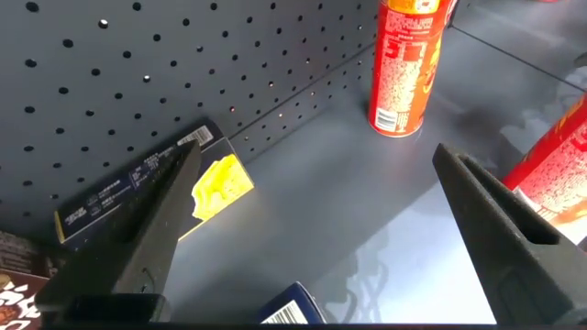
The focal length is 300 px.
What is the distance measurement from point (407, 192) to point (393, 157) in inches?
1.85

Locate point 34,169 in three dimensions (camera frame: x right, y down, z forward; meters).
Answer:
(-0.201, 0.002, 0.231)

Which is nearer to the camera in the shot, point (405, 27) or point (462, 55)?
point (405, 27)

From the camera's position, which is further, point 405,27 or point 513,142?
point 513,142

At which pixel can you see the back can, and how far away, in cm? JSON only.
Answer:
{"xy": [404, 74], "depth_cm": 28.2}

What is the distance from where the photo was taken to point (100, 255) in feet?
0.238

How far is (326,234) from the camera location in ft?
1.045

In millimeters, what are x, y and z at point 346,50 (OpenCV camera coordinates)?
(61, -136, 352)

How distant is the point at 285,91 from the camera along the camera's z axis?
0.337 meters

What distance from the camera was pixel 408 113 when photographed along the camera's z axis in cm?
32.8

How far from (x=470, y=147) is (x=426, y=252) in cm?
14.2

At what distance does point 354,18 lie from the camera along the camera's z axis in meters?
0.329

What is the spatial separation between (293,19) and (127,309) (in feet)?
0.921

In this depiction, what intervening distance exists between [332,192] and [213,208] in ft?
0.443

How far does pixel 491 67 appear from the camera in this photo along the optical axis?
410 millimetres

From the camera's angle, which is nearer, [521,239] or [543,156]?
[521,239]

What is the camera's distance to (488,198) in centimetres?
8.9

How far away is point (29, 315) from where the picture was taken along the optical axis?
0.837 feet
